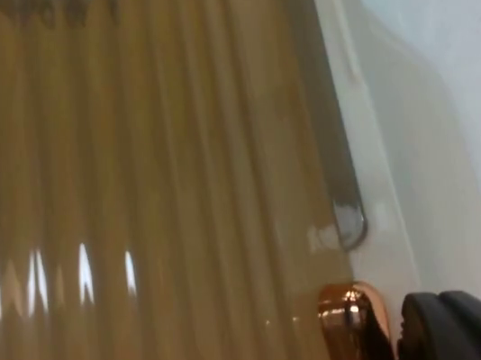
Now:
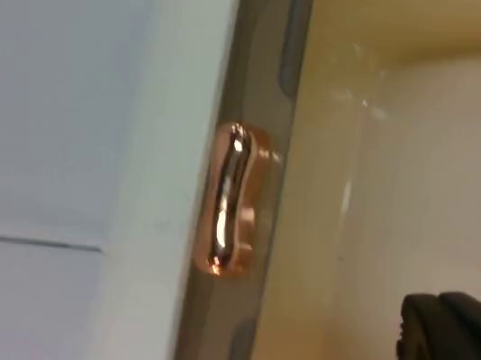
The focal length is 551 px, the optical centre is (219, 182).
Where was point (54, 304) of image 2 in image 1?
out of view
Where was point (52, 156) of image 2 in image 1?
out of view
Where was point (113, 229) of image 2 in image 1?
out of view
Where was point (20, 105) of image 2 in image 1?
out of view
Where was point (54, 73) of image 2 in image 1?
out of view
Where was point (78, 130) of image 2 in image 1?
out of view
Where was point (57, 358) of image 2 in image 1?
out of view
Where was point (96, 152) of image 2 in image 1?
out of view
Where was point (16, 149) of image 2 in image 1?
out of view
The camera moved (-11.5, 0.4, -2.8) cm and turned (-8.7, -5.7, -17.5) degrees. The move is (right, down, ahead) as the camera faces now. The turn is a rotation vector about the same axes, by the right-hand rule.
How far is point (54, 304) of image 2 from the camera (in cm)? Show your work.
Match in image 1: out of view, so can't triangulate
Estimated depth ≈ 45.9 cm
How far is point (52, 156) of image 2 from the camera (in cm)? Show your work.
Match in image 1: out of view, so can't triangulate
Estimated depth ≈ 44.2 cm
